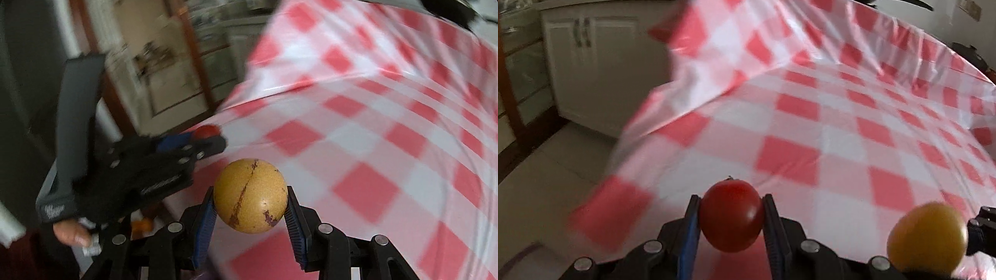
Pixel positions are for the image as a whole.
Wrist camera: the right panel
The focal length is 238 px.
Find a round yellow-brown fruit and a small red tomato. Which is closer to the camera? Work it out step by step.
Round yellow-brown fruit: at (927, 237), depth ≈ 6.8 cm
Small red tomato: at (732, 216), depth ≈ 10.2 cm
Depths: 6.8 < 10.2
Closer to the camera: round yellow-brown fruit
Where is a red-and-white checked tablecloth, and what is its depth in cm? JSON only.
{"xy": [849, 106], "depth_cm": 32.6}
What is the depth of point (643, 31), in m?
0.69
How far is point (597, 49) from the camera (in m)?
0.78
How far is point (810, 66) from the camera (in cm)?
45.4
